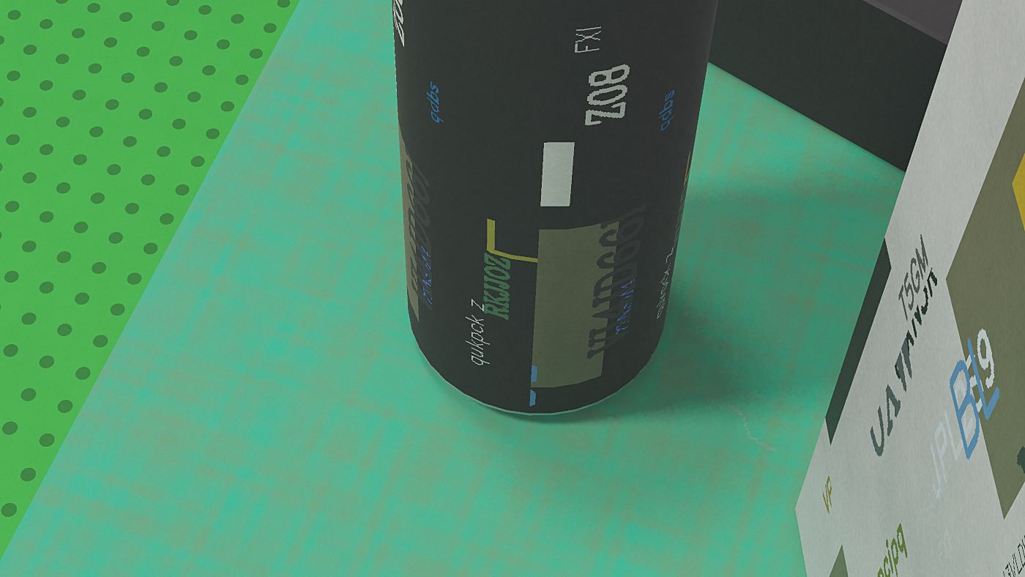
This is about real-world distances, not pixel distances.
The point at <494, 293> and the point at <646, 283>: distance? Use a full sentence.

The point at <646, 283> lies at a distance from the point at <494, 293> of about 3.0 cm.

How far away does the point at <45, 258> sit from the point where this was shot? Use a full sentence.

The picture puts the point at <45, 258> at a depth of 117.4 cm.

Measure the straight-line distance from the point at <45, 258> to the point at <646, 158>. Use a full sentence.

Measured in 3D, the distance from the point at <45, 258> to the point at <646, 158> is 92.2 cm.

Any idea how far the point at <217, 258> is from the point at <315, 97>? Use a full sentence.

The Euclidean distance from the point at <217, 258> to the point at <315, 97> measures 4.7 cm.

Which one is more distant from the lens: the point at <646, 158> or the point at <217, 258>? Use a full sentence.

Between the point at <646, 158> and the point at <217, 258>, the greater distance from the camera belongs to the point at <217, 258>.

